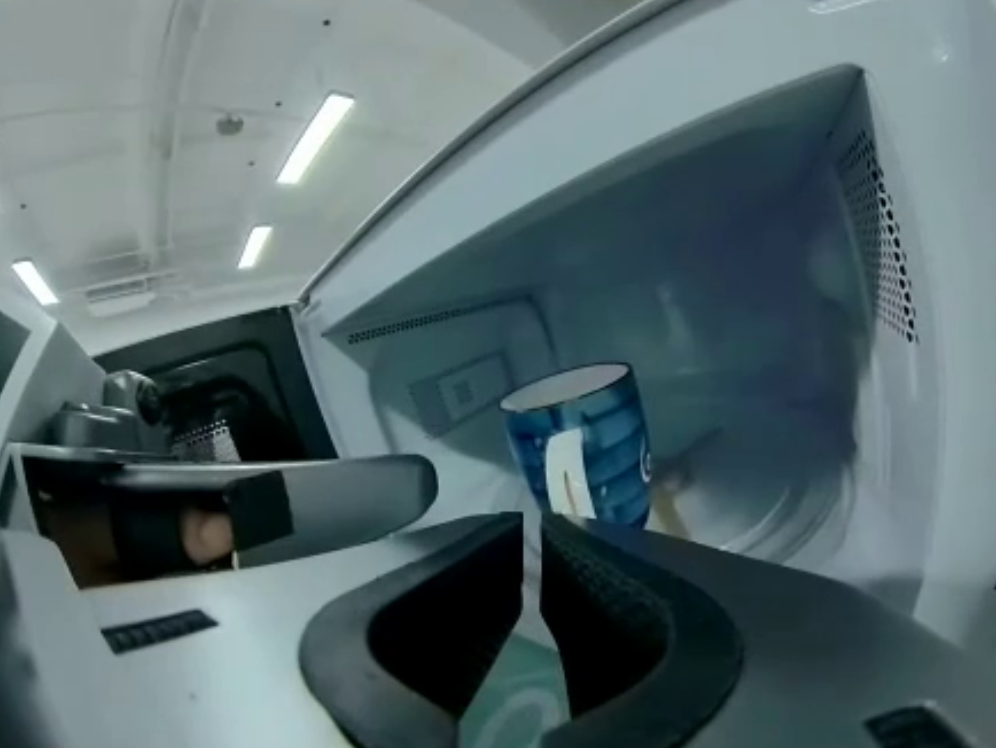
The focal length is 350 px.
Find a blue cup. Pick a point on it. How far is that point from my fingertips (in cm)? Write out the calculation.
Where the fingertips would meet: pixel (515, 505), depth: about 10.7 cm
Blue cup: pixel (574, 427), depth: about 15.3 cm
Forward = object depth - fingertip depth = 15.3 - 10.7 = 4.6 cm
Right of the fingertips: about 2.4 cm
Down from the fingertips: about -1.4 cm
Distance = sqrt(forward^2 + right^2 + down^2) = sqrt(4.6^2 + 2.4^2 + (-1.4)^2) = 5.4 cm
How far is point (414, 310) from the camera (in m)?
0.270
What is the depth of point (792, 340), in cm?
26.6
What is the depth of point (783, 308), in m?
0.267
